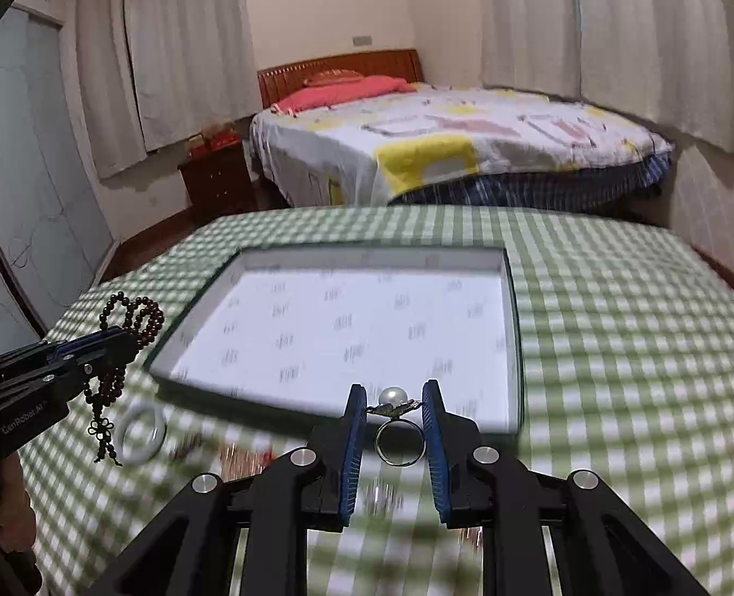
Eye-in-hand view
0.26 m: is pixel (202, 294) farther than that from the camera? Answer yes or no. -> Yes.
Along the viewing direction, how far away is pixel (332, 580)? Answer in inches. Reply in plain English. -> The range from the camera to pixel (332, 580) is 5.5 in.
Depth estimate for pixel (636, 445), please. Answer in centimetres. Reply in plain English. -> Along the camera's viewing axis, pixel (636, 445) is 15.8 cm out.
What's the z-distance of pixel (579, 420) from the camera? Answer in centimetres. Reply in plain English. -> The depth of pixel (579, 420) is 19.0 cm.
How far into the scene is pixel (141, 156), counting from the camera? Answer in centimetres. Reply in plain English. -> The camera sees pixel (141, 156) at a depth of 178.5 cm.
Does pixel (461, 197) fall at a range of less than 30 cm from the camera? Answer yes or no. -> No.
